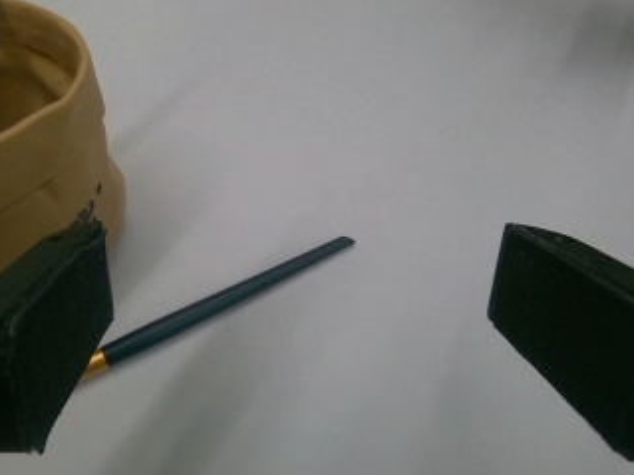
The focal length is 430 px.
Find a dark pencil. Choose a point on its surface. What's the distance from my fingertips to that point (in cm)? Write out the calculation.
Where the fingertips would meet: pixel (294, 244), depth ≈ 11.2 cm
Dark pencil: pixel (227, 301), depth ≈ 16.4 cm
Forward = object depth - fingertip depth = 16.4 - 11.2 = 5.2 cm
Right of the fingertips ≈ -2.1 cm
Down from the fingertips ≈ 2.2 cm
Straight-line distance = sqrt(forward^2 + right^2 + down^2) = sqrt(5.2^2 + (-2.1)^2 + 2.2^2) = 6.0 cm
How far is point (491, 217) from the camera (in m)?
0.21
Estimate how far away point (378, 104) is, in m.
0.24
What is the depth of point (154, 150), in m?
0.21
